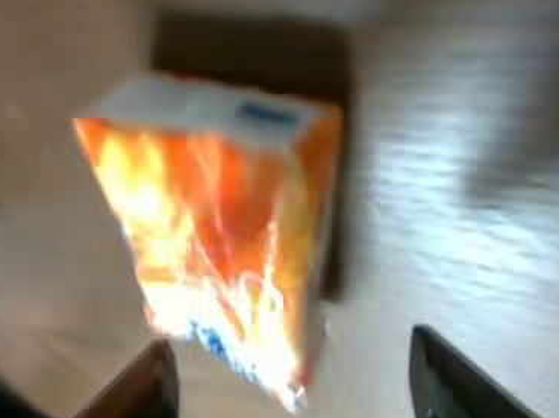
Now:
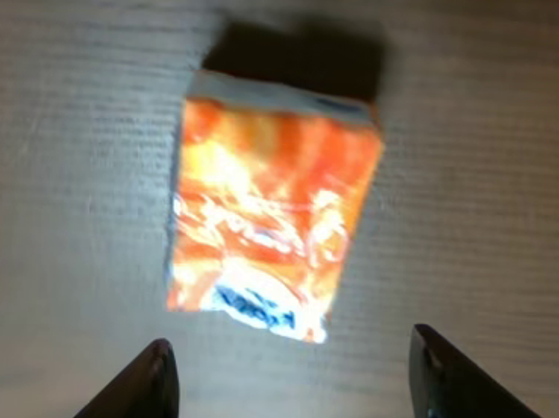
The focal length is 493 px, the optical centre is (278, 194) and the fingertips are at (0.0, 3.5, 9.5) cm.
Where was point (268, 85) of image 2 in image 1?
[197, 89]
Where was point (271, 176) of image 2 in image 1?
[172, 210]
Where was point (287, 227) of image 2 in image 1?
[212, 269]
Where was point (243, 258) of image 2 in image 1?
[190, 293]
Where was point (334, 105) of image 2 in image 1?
[258, 114]
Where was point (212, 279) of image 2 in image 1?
[177, 306]
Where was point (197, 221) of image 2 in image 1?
[145, 246]
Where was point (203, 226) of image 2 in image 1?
[151, 252]
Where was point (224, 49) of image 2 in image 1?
[162, 43]
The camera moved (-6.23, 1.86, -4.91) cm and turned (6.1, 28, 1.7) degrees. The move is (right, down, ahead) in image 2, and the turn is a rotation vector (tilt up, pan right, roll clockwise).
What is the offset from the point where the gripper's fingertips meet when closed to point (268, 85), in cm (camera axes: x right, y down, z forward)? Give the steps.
In image 1: (197, 89)
Lens distortion: small
With the camera's turn undone = (197, 89) rotated by (-6.1, -28, -1.7) degrees = (-97, 133)
Disparity in x = -97 − 268 = -365 px
Pixels from centre = -97 − 278 = -375 px
Depth = (focal length × move right − pixels from centre × move ahead) ÷ disparity = (493 × (-6.23) − (-375) × (-4.91)) ÷ (-365) = (-3071.39 − 1841.25) ÷ (-365) = -4912.64 ÷ (-365) = 13.5 cm
Right of the camera = (x − centre x) × depth ÷ focal length = (268 − 278) × 13.5 ÷ 493 = -0.3 cm
Down from the camera = (y − centre y) × depth ÷ focal length = (85 − 194) × 13.5 ÷ 493 = -3.0 cm
From the fingertips = (right, down, depth) − fingertips = (-0.3, -3.0, 13.5) − (0.0, 3.5, 9.5) = (-0.3, -6.5, 4.0) cm
Would the fingertips close on that exact spot? no
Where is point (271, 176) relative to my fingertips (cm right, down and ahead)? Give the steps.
In image 1: (172, 210)
Lens distortion: small
With the camera's turn undone = (172, 210) rotated by (-6.1, -28, -1.7) degrees = (-140, 285)
Disparity in x = -140 − 271 = -411 px
Pixels from centre = -140 − 278 = -418 px
Depth = (focal length × move right − pixels from centre × move ahead) ÷ disparity = (493 × (-6.23) − (-418) × (-4.91)) ÷ (-411) = (-3071.39 − 2052.38) ÷ (-411) = -5123.77 ÷ (-411) = 12.5 cm
Right of the camera = (x − centre x) × depth ÷ focal length = (271 − 278) × 12.5 ÷ 493 = -0.2 cm
Down from the camera = (y − centre y) × depth ÷ focal length = (176 − 194) × 12.5 ÷ 493 = -0.5 cm
From the fingertips = (right, down, depth) − fingertips = (-0.2, -0.5, 12.5) − (0.0, 3.5, 9.5) = (-0.2, -4.0, 3.0) cm
Would the fingertips close on that exact spot? no
